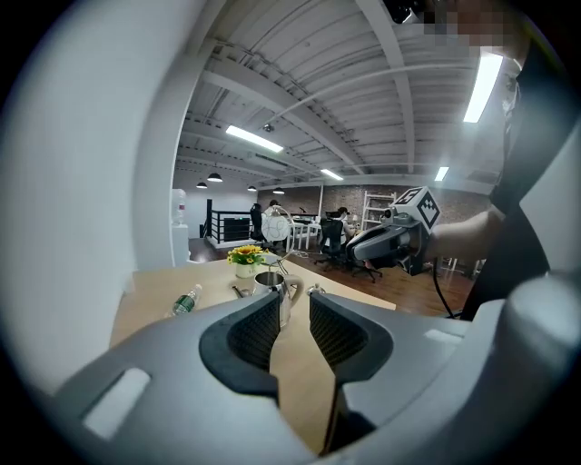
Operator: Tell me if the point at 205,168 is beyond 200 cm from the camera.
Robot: yep
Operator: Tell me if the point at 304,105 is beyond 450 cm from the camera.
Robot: nope
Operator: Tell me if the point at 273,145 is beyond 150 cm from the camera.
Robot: yep
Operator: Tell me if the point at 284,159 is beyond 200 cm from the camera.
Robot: yep
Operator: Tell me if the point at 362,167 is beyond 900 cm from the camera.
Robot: nope
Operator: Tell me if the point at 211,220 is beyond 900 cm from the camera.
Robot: nope
